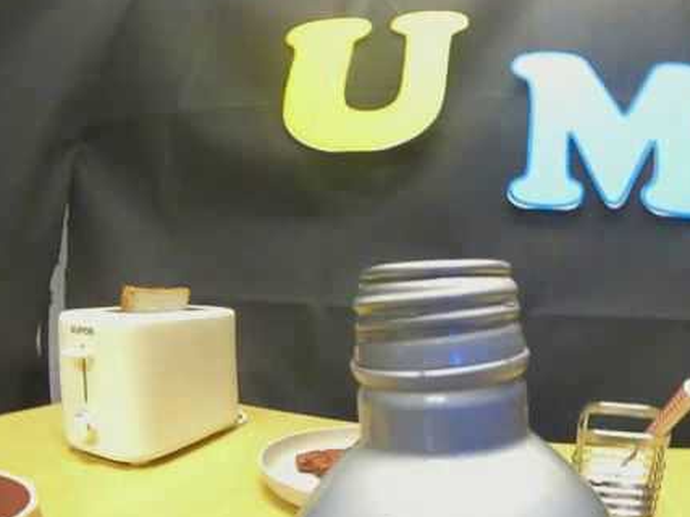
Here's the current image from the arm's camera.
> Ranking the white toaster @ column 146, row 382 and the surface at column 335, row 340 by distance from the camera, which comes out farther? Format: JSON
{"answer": "surface at column 335, row 340"}
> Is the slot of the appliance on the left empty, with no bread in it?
No, bread is sticking out.
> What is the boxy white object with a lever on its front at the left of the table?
It is a toaster.
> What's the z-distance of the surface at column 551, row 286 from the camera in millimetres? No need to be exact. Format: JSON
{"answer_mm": 665}
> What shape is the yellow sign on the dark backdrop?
The letter U
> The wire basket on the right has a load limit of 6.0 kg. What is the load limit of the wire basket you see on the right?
6.0 kg
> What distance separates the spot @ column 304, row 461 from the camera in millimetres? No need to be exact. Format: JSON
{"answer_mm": 449}
